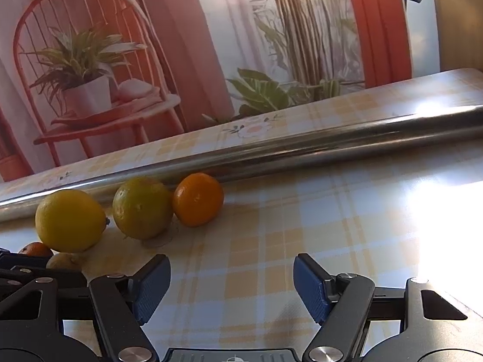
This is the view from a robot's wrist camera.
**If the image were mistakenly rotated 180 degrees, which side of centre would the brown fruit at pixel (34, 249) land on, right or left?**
Right

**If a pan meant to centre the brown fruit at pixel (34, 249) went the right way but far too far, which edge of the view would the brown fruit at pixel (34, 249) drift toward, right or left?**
Right

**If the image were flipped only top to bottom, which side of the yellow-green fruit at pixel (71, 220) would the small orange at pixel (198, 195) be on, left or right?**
Right

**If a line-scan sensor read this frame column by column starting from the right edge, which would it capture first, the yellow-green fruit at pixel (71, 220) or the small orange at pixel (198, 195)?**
The small orange

